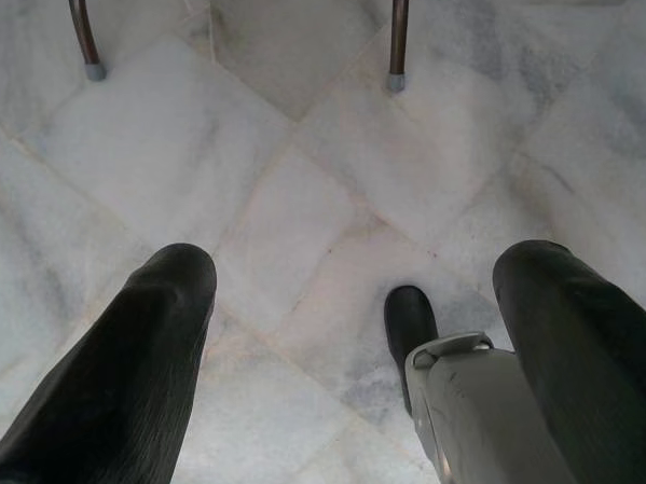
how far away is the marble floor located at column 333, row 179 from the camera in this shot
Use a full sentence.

The camera depth at the marble floor located at column 333, row 179 is 24.8 inches.

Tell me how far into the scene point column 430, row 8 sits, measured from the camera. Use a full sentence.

In camera coordinates, point column 430, row 8 has a depth of 25.4 inches.

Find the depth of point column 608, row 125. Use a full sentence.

The estimated depth of point column 608, row 125 from the camera is 24.3 inches.

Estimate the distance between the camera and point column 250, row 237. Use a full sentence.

The camera sees point column 250, row 237 at a depth of 25.0 inches.

